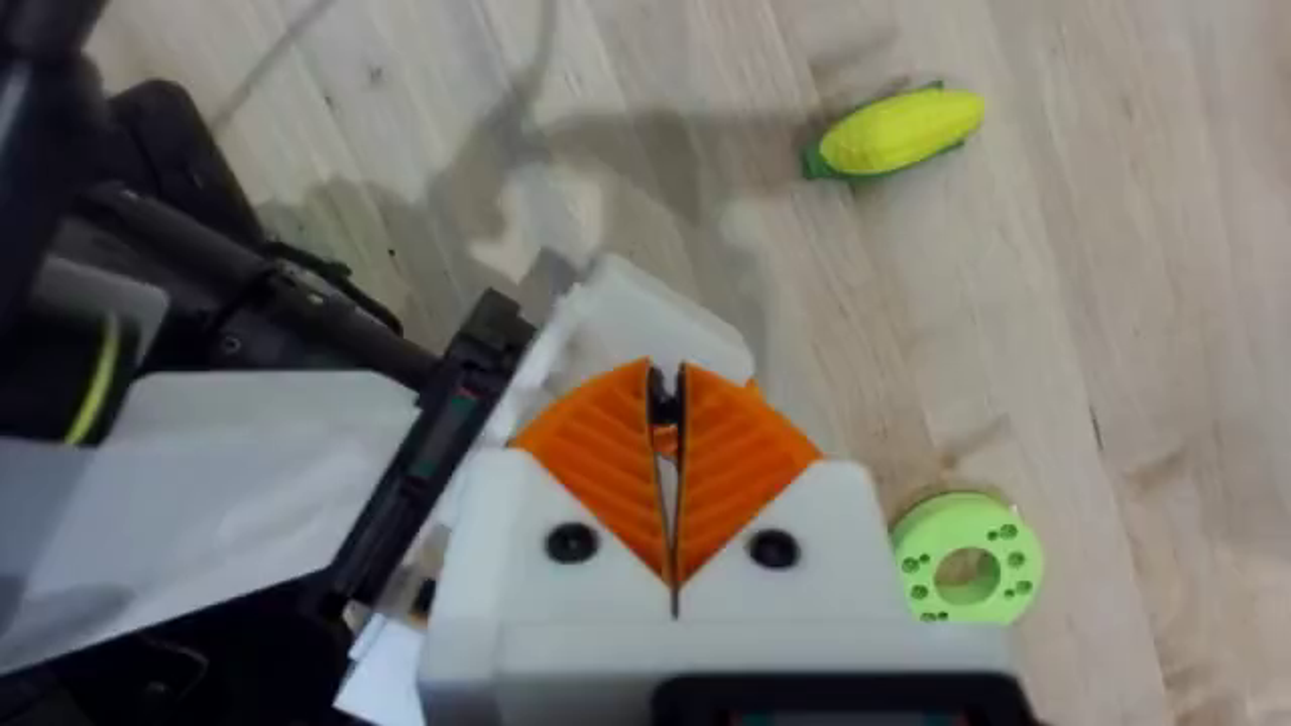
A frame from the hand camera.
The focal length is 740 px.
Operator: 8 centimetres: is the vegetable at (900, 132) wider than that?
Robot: No
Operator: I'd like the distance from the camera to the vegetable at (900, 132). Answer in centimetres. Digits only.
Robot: 35.0
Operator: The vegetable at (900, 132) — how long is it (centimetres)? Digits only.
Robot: 9.1
